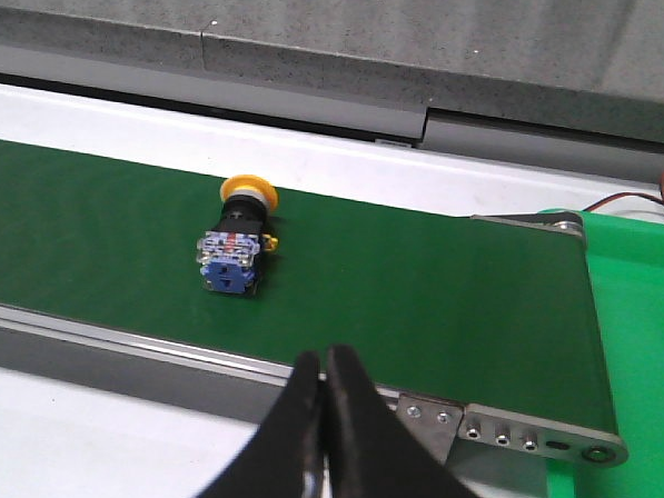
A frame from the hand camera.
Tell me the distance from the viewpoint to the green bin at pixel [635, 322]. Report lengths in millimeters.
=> around 419mm
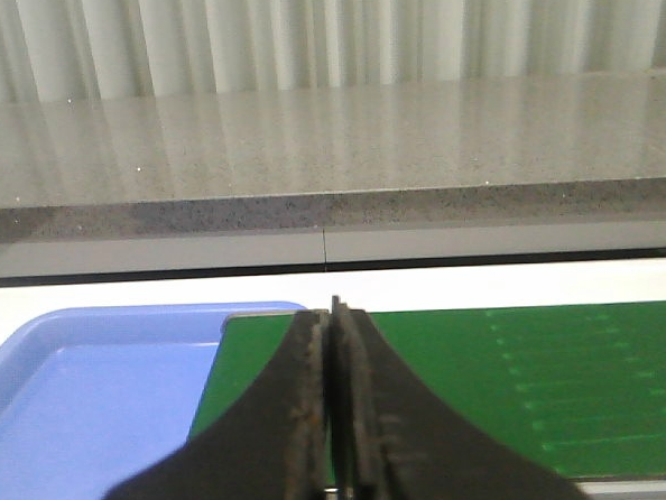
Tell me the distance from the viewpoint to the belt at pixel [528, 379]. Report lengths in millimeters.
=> around 336mm
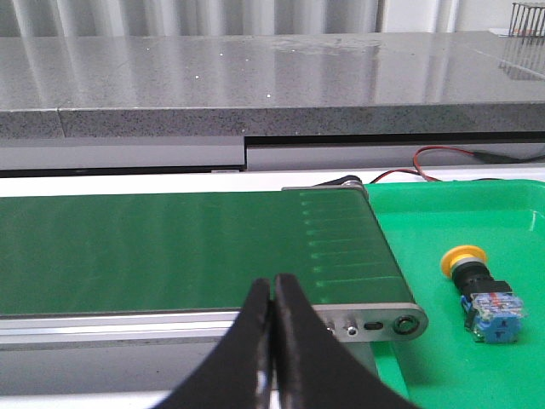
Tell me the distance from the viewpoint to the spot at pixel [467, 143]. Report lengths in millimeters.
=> around 577mm
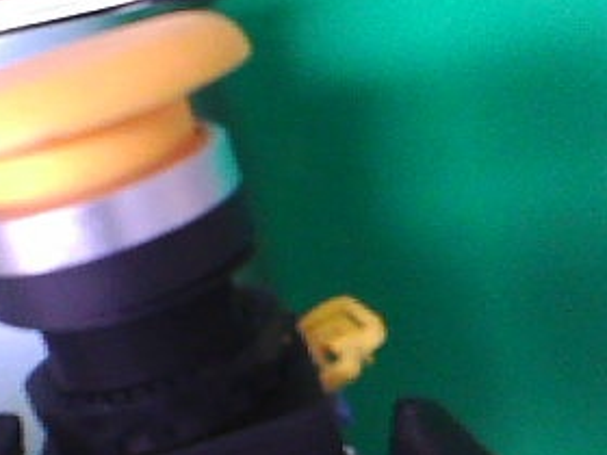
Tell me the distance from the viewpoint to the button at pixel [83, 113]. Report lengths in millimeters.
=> around 91mm
